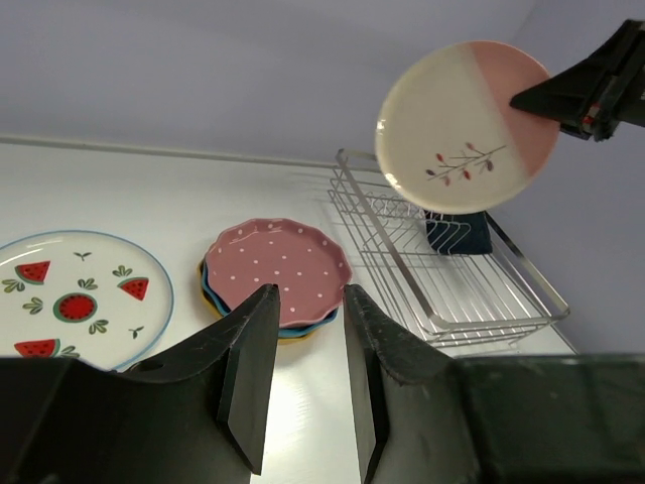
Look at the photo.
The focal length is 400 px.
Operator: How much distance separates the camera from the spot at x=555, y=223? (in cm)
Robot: 83.1
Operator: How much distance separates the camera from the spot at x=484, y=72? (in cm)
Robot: 44.9
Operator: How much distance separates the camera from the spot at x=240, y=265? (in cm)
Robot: 53.1
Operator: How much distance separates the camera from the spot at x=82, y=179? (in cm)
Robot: 58.4
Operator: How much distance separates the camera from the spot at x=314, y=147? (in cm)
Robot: 89.1
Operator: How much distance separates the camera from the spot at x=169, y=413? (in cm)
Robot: 5.1
